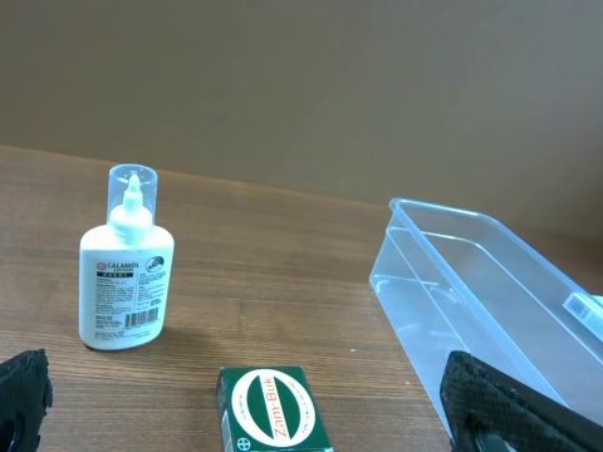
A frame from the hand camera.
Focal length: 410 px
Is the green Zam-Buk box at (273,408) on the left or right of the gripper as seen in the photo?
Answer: In this image, the green Zam-Buk box at (273,408) sits on the gripper's right.
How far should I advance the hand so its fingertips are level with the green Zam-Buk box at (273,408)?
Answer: The fingertips would come level with the green Zam-Buk box at (273,408) after a forward move of 11.4 cm.
